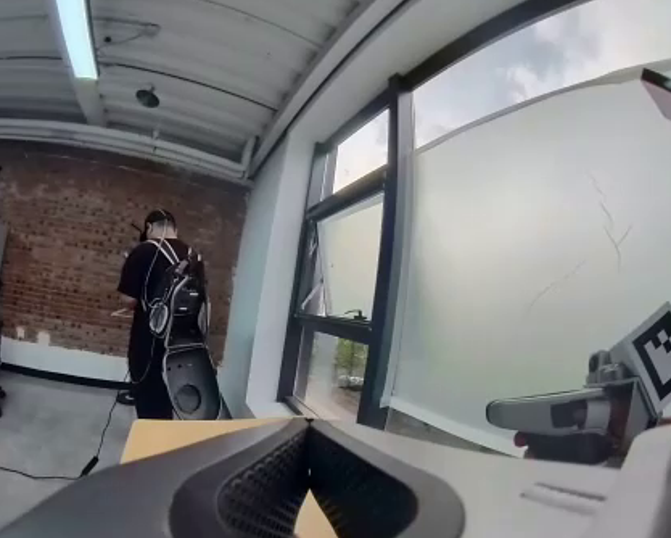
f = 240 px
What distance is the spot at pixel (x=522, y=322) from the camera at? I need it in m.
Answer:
About 0.688 m.
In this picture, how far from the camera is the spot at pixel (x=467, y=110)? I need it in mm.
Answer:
About 1019 mm.
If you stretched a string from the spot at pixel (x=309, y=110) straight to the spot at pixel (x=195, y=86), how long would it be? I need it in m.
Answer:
About 1.084 m.
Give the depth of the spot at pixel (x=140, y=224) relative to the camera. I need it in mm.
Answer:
About 2082 mm.
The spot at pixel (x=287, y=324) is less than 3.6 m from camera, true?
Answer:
Yes.
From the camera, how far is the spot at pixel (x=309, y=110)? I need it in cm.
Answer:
About 169.5 cm.
